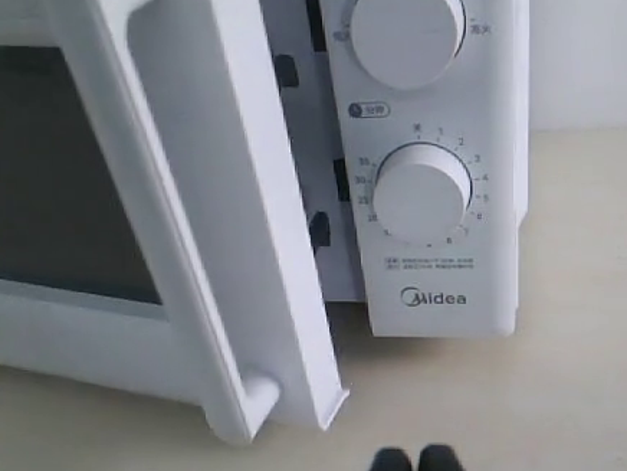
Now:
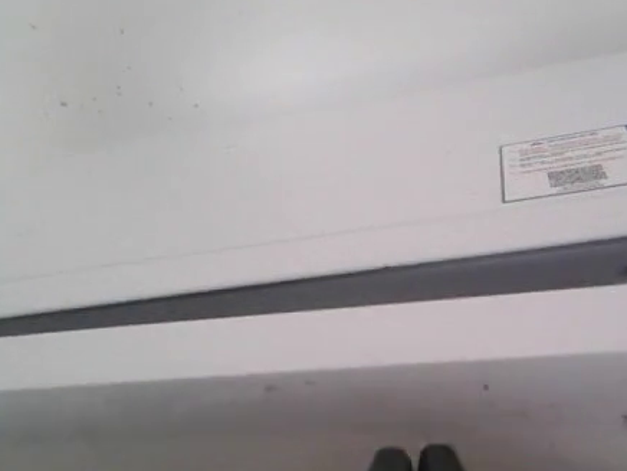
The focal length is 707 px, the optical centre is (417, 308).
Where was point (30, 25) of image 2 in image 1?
out of view
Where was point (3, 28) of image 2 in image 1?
out of view
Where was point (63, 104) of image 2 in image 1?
out of view
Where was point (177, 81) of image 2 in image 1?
out of view
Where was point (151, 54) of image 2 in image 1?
out of view
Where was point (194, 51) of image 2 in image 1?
out of view
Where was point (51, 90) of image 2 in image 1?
out of view
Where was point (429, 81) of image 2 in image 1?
out of view
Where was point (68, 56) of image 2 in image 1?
out of view
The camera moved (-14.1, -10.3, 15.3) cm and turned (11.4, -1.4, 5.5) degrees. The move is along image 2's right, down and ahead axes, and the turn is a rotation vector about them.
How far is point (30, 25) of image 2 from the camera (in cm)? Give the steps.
In image 1: out of view, so can't triangulate
Estimated depth ≈ 45.6 cm
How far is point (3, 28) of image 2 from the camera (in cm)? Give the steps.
In image 1: out of view, so can't triangulate
Estimated depth ≈ 45.8 cm
